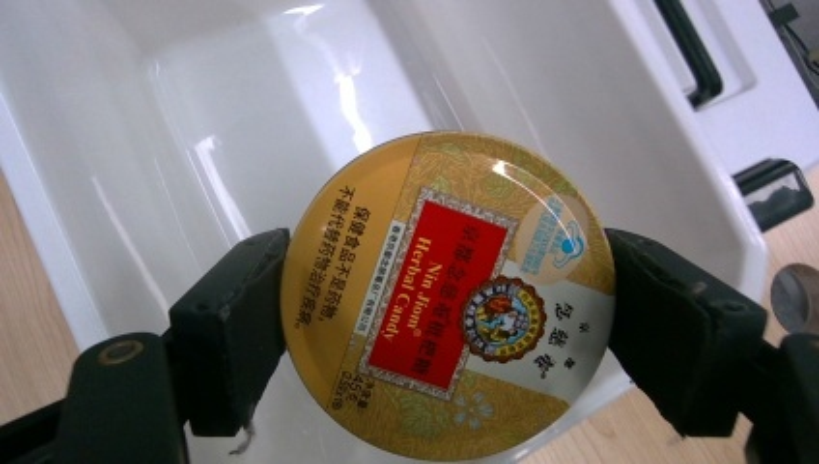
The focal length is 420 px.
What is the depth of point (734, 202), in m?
0.125
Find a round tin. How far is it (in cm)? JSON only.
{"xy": [447, 294], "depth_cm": 7.3}
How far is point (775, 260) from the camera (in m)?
0.274
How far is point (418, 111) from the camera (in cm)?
25.2
